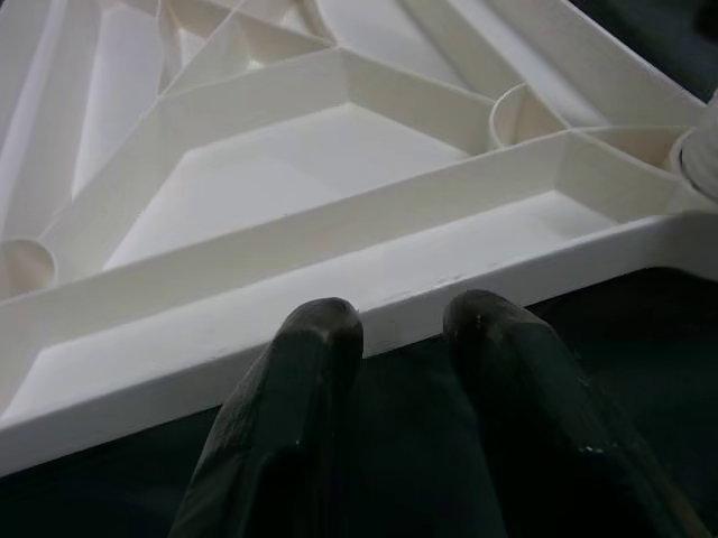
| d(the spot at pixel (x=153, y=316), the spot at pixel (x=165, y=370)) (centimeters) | 3.5 |
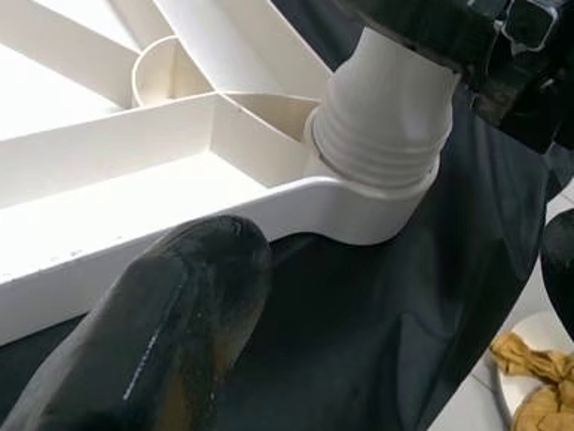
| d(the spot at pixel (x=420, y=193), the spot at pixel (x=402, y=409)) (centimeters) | 8.6 |
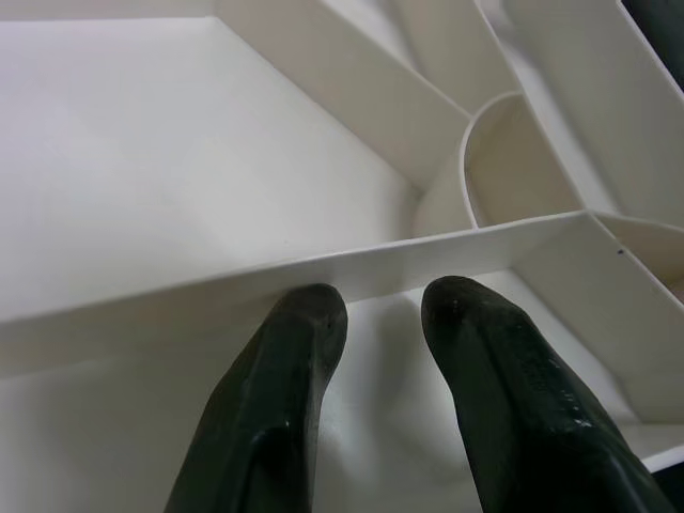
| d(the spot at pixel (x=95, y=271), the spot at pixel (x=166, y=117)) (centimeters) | 5.8 |
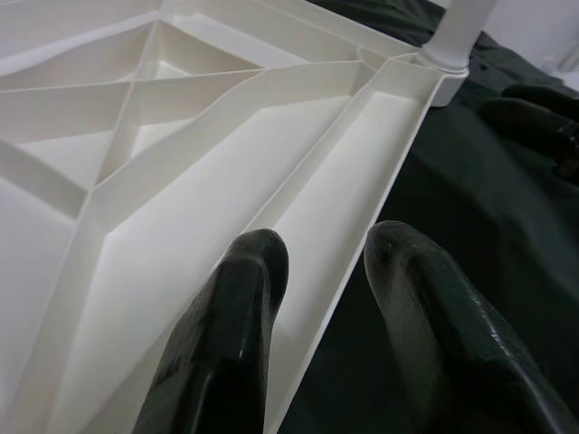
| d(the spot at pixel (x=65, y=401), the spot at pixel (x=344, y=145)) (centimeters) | 19.0 |
